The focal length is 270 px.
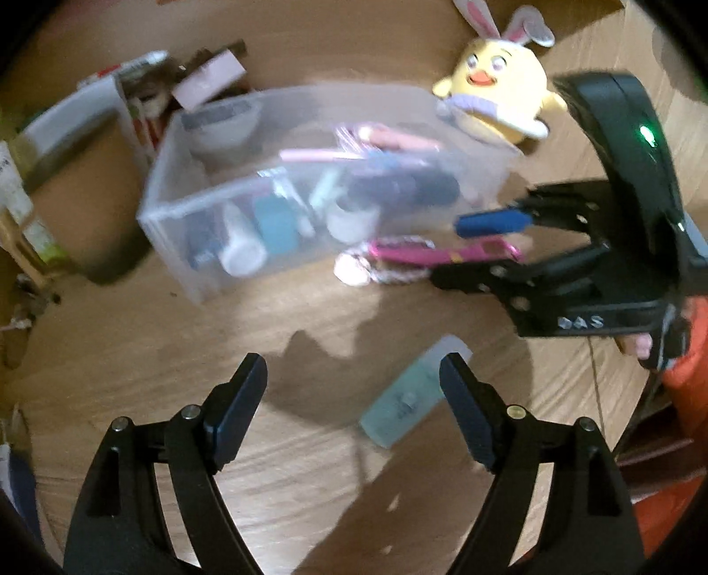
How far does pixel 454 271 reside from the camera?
0.15 metres

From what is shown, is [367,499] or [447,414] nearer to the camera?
[367,499]

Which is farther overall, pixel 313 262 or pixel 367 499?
pixel 313 262

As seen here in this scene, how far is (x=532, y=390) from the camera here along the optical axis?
0.14 metres

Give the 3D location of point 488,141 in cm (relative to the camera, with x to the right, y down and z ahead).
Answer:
(11.9, -12.8, 19.4)

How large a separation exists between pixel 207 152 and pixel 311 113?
110 mm

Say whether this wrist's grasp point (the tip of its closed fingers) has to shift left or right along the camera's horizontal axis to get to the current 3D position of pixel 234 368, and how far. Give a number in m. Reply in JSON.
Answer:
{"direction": "left", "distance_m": 0.066}

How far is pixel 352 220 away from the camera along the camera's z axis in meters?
0.16

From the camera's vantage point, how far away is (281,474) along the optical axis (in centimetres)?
10.7

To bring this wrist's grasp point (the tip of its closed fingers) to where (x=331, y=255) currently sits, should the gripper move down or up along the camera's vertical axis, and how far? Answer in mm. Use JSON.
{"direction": "up", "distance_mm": 56}

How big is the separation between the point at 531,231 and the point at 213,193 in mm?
272

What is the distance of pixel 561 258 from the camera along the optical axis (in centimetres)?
10.0

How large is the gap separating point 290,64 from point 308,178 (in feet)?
0.90

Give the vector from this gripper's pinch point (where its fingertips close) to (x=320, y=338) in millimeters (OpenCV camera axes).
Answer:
(-19, -5, 21)

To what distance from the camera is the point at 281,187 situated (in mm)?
117

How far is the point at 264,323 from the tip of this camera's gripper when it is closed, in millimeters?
59

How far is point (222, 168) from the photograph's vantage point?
0.771ft

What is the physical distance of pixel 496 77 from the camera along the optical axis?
0.798ft

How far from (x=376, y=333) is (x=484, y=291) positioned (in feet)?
0.22

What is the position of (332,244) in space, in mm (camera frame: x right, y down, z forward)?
(-14, -27, 176)

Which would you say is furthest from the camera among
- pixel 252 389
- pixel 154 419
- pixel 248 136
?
pixel 248 136

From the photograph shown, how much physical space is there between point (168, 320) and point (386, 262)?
0.501 ft

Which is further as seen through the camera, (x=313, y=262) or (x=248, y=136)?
(x=248, y=136)

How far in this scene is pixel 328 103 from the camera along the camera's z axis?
22.6cm

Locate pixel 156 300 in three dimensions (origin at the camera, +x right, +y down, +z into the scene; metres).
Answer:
(-0.137, 0.010, 0.153)

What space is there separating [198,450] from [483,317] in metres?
0.17

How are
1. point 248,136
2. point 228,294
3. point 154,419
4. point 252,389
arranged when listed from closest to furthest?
point 252,389, point 154,419, point 228,294, point 248,136
